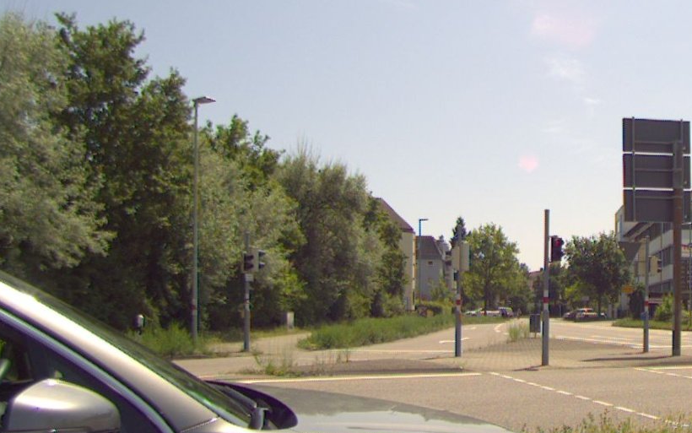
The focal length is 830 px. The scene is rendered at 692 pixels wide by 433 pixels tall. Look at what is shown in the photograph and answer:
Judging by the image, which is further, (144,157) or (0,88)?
(144,157)

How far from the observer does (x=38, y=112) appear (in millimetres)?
27796

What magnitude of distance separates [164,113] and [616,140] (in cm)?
1476

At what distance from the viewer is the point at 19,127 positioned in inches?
976

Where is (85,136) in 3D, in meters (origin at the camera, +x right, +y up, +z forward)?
(-7.48, 2.18, 26.63)

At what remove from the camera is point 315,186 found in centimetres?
4529

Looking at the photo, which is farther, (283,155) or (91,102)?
(283,155)

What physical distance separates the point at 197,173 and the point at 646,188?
1478 cm

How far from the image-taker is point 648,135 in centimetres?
2371

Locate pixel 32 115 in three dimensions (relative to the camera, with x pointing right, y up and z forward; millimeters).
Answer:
(-9221, 2816, 27589)

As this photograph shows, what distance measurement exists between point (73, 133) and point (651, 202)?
16.1 m

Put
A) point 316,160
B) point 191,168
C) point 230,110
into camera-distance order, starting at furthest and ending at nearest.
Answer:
point 316,160 → point 230,110 → point 191,168

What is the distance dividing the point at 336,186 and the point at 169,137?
620 inches

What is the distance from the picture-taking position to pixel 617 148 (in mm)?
23629

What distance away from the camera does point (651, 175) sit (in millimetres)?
23677

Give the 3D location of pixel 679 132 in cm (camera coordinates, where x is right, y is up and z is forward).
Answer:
(996, 246, 2390)

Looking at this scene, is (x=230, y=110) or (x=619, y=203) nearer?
(x=619, y=203)

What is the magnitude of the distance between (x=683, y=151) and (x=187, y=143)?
15.7 m

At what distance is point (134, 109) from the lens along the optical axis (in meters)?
27.6

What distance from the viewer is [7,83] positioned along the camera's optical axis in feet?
77.8

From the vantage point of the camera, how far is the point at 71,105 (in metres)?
28.5

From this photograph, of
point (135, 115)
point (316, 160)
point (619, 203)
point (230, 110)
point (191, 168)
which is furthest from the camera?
point (316, 160)

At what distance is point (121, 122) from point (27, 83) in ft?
16.8
